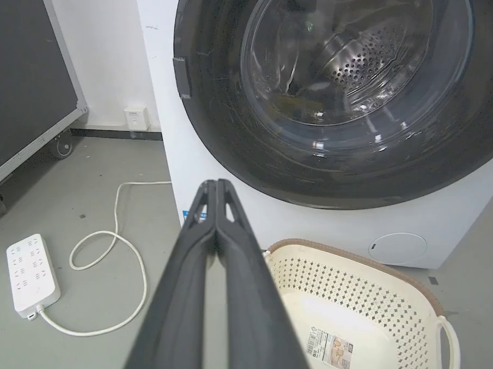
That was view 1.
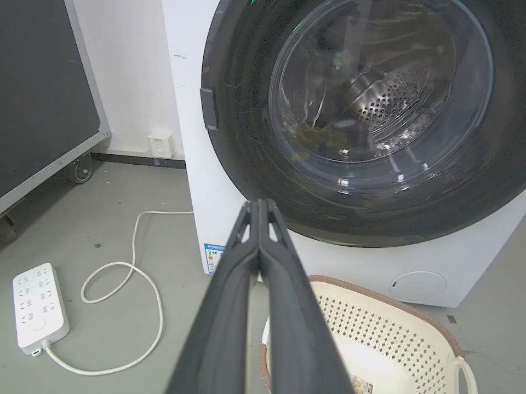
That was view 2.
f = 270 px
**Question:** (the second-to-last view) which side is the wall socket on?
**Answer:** left

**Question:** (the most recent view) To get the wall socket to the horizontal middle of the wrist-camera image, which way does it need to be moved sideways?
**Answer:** right

